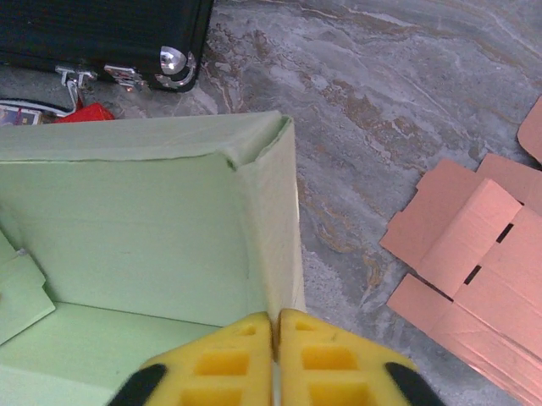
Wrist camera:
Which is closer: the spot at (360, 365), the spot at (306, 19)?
the spot at (360, 365)

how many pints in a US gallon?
There are 8 US pints in a US gallon.

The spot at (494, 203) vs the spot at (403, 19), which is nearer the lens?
the spot at (494, 203)

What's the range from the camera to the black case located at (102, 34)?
approximately 253 millimeters

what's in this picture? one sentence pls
A yellow gripper is at the edge of an open pale green box, with a flattened pink cardboard box and a black case nearby on a grey marbled surface.

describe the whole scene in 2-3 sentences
An open light green cardboard box sits on the left, with the gripper's two yellow fingers closed at its near corner. A pink cardboard box lies unfolded on the right, and a black case with silver metal fittings is at the top left. Everything rests on a grey, stone-look surface.

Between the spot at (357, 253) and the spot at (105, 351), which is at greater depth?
the spot at (357, 253)

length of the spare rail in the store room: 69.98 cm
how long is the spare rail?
The spare rail is 69.98 cm long.

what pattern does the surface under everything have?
Marbled, with pale and brownish veins

